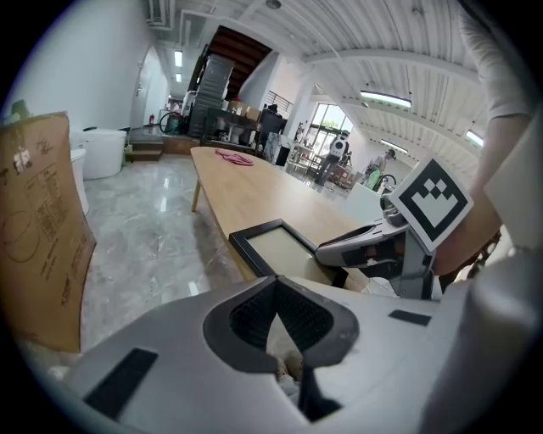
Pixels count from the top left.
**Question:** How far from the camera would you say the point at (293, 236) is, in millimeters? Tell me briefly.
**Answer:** Looking through the camera, the point at (293, 236) is about 218 millimeters away.

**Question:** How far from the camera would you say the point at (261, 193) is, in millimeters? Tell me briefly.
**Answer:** Looking through the camera, the point at (261, 193) is about 348 millimeters away.

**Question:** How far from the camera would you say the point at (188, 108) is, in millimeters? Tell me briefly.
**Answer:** Looking through the camera, the point at (188, 108) is about 2037 millimeters away.

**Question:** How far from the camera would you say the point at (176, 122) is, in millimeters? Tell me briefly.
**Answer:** Looking through the camera, the point at (176, 122) is about 1918 millimeters away.

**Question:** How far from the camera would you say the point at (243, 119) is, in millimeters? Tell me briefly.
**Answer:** Looking through the camera, the point at (243, 119) is about 1684 millimeters away.

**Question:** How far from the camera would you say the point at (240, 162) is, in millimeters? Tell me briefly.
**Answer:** Looking through the camera, the point at (240, 162) is about 552 millimeters away.

